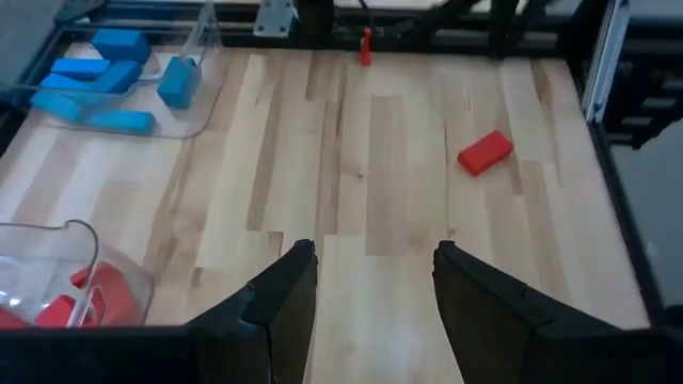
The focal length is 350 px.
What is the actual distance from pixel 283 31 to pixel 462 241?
36.8 centimetres

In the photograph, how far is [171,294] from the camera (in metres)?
0.344

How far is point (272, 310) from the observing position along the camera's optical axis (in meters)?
0.064

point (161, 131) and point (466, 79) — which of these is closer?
point (161, 131)

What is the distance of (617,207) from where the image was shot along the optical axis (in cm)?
38.3

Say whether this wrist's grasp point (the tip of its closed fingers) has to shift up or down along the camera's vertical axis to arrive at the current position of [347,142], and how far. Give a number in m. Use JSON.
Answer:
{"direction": "up", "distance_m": 0.084}

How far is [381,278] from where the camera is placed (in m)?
0.349

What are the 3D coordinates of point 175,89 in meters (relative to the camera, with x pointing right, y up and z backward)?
(-0.209, 0.131, -0.424)

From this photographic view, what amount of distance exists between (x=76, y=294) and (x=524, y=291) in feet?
1.369

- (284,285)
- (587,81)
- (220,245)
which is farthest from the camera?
(587,81)

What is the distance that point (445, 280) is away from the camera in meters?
0.093

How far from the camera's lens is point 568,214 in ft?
1.247

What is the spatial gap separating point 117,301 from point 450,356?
0.310 metres

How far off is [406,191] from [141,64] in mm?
408

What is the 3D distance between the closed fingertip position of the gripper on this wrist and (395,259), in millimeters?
257

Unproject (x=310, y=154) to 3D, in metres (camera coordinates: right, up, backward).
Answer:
(-0.042, 0.050, -0.418)

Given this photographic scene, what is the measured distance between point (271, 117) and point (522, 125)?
0.319m

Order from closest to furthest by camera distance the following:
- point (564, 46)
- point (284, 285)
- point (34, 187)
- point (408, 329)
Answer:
point (284, 285) → point (408, 329) → point (34, 187) → point (564, 46)

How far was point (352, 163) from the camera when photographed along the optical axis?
412 mm

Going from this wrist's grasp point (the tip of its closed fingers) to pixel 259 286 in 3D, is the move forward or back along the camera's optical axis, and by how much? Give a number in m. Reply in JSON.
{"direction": "back", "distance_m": 0.036}

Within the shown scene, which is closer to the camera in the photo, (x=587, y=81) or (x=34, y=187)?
(x=34, y=187)

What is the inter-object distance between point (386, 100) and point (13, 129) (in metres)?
0.477

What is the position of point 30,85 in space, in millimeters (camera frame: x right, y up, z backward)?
(-412, 144, -449)

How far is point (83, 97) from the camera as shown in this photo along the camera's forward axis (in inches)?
16.87

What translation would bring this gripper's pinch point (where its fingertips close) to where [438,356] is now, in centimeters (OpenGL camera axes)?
(7.6, -13.0, -20.7)

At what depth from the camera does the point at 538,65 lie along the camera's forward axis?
1.583 ft
